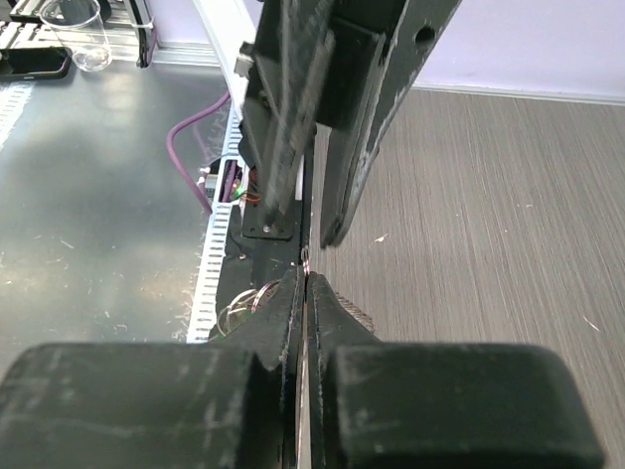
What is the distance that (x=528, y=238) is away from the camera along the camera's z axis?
55.6 centimetres

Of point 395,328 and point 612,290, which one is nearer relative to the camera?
point 395,328

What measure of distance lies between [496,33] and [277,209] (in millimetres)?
724

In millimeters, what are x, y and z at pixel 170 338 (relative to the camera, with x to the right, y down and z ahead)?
(-168, 123, 458)

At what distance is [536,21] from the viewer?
0.66 m

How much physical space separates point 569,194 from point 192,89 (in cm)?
63.9

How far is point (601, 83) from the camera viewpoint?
76.0cm

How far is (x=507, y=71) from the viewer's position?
0.75m

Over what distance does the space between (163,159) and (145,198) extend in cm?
7.2

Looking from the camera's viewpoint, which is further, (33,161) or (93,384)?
(33,161)

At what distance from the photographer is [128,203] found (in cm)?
54.6

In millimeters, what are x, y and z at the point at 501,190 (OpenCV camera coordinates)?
(291, -68, 598)

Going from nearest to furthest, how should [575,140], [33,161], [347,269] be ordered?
[347,269] < [33,161] < [575,140]

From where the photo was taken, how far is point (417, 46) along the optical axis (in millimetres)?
142

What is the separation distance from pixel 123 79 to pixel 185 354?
2.498ft

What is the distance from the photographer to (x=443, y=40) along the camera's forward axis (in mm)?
696

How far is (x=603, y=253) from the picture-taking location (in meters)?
0.55
